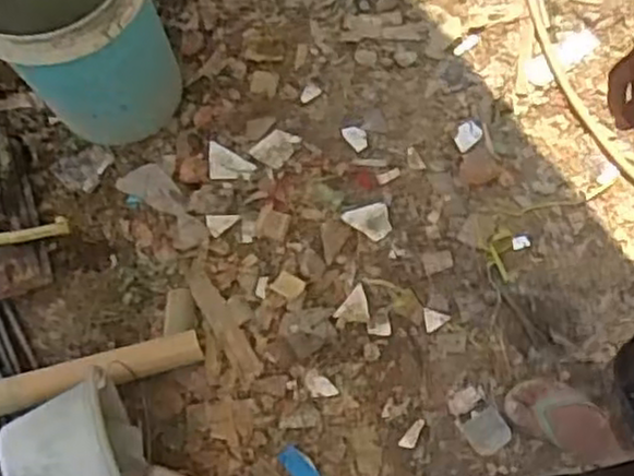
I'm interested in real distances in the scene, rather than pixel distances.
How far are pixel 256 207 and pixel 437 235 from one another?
381 mm

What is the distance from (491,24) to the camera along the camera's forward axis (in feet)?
5.67

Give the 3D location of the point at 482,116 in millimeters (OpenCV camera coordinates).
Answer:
(361, -265, 1644)

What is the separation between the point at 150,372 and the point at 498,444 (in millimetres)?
663

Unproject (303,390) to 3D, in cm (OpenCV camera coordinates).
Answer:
(-2.3, 29.2, 147.1)

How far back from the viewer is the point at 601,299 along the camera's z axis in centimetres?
146.8

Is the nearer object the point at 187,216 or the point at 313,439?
the point at 313,439

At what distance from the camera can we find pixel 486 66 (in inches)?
66.67

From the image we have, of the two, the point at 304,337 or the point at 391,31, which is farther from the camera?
the point at 391,31

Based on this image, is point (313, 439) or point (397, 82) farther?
point (397, 82)

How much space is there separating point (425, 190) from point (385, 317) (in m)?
0.28

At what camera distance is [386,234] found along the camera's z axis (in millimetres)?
1567

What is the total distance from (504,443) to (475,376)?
0.14 m

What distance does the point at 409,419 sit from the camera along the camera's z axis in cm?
142.1

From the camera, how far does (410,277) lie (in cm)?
153.4

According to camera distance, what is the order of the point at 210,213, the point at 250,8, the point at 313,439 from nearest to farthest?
the point at 313,439, the point at 210,213, the point at 250,8

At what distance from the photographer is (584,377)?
138.6 centimetres

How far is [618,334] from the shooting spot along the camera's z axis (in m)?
1.44

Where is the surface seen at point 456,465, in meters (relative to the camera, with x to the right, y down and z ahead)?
(0.257, 0.421, 1.372)

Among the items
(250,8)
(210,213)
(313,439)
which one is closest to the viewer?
(313,439)

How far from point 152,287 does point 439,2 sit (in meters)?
0.90

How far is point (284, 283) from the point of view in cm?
155.8

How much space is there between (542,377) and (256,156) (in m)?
0.76
